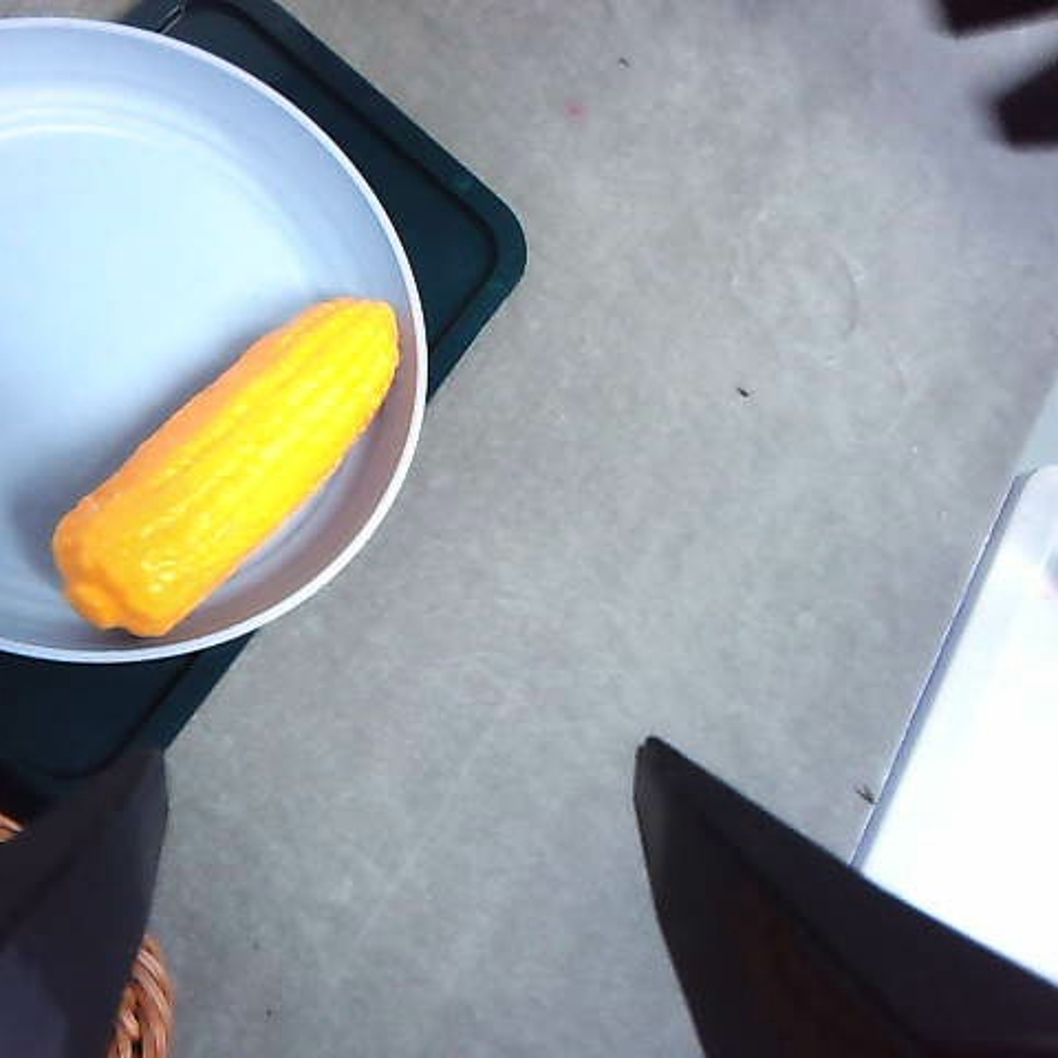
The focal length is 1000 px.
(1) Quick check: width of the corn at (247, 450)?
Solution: 44 millimeters
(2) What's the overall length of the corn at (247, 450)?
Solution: 132 millimeters
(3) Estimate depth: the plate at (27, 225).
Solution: 325 millimeters
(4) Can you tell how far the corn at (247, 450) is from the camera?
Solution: 283 millimeters
